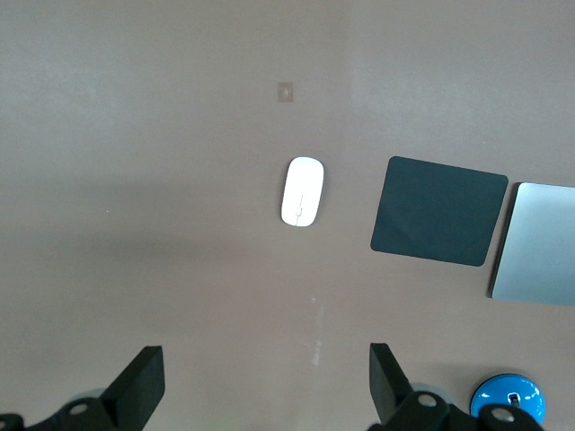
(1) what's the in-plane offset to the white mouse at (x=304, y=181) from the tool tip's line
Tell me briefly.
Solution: 31 mm to the right and 87 mm up.
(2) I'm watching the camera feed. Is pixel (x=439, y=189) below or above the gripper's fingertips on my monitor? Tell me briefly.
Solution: In the image, pixel (x=439, y=189) is above the gripper's fingertips.
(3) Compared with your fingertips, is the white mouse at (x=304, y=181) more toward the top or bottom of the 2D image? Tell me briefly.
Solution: The white mouse at (x=304, y=181) is closer to the top edge than the fingertips.
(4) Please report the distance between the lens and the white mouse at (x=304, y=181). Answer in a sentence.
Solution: Its depth is about 552 mm.
